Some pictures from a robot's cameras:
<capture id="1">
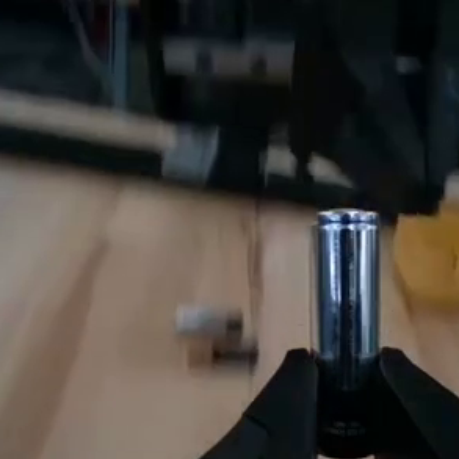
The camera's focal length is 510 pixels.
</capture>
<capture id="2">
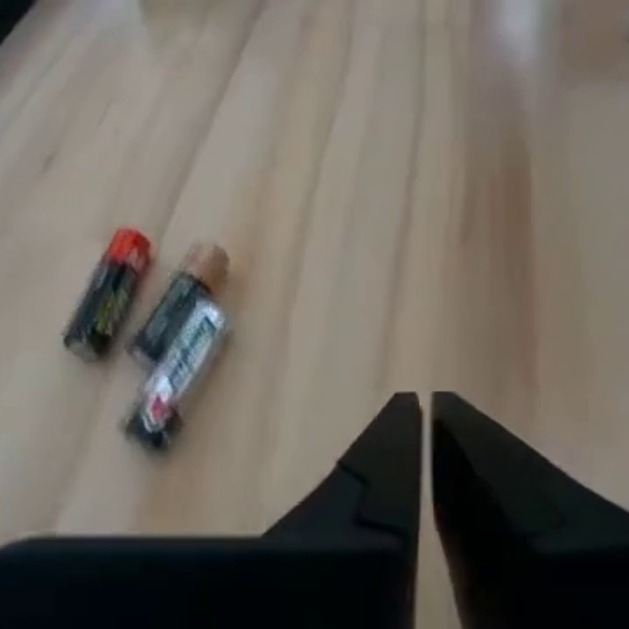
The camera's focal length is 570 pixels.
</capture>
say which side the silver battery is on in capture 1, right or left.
right

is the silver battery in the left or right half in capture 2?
left

